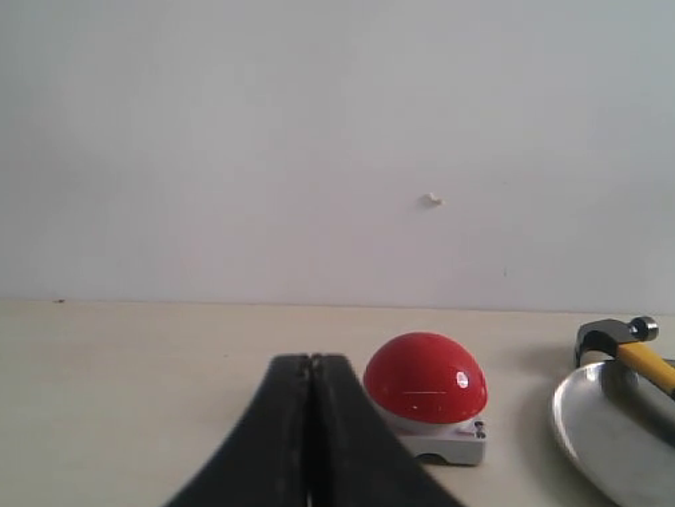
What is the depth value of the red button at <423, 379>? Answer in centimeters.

Approx. 45.8 centimeters

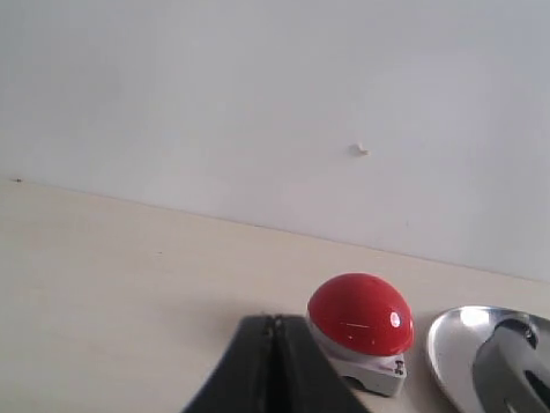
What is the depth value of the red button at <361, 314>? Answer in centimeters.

Approx. 44.6 centimeters

